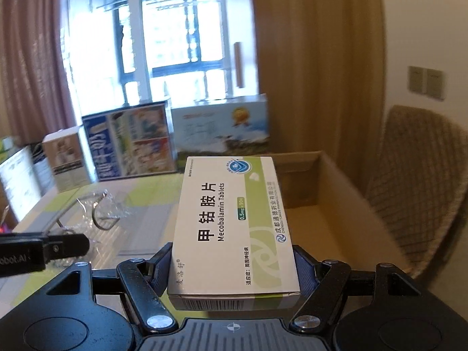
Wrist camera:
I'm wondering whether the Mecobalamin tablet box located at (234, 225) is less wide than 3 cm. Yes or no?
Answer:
No.
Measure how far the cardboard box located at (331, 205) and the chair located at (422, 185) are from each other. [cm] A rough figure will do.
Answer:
~39 cm.
